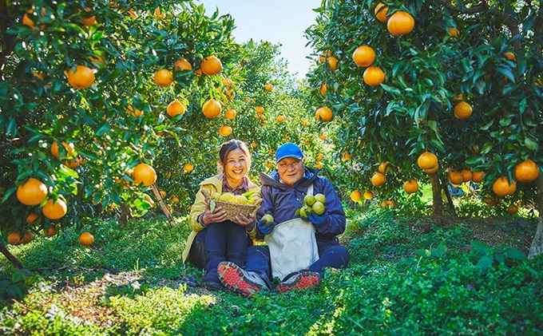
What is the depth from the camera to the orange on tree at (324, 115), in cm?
417.6
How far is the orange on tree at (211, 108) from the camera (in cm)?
390.0
